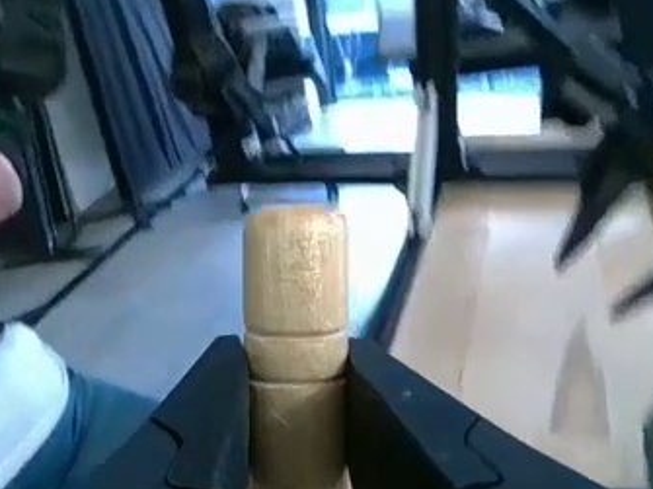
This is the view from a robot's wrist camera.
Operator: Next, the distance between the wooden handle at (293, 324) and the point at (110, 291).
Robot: 2.39 meters
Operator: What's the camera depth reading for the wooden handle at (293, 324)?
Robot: 0.09 meters
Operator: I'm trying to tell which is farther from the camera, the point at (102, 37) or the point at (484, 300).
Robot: The point at (102, 37)
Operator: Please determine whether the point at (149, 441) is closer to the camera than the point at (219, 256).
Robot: Yes
